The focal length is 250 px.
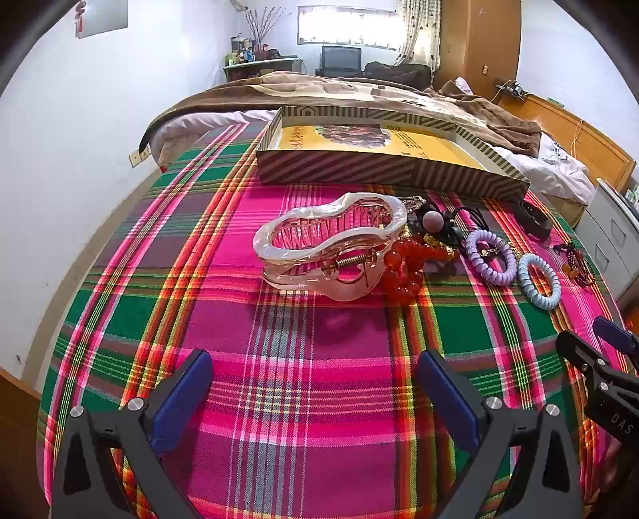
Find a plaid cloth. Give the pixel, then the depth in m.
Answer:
(320, 399), 0.099 m

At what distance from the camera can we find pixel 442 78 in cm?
152.1

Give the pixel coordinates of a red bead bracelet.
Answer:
(407, 272)

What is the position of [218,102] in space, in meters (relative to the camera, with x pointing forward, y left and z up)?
(0.629, 0.333, 0.566)

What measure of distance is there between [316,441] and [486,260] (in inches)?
6.65

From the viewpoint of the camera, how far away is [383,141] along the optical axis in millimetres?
297

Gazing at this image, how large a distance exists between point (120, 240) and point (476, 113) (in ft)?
5.91

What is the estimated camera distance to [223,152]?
28.0 centimetres

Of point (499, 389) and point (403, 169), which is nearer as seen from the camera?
point (499, 389)

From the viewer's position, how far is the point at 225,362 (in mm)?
108

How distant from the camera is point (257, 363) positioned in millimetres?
109

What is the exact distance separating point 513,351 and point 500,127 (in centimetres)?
133.8

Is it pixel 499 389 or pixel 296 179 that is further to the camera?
pixel 296 179

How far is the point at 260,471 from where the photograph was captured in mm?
75

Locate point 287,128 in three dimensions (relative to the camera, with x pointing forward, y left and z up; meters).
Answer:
(0.339, 0.048, 0.227)

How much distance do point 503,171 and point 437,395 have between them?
0.32 metres

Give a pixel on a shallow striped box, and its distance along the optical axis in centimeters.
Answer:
(383,168), 20.6 centimeters

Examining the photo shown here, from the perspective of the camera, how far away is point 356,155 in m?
0.20

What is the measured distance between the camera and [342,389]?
0.335 feet

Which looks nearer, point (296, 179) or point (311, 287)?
point (311, 287)
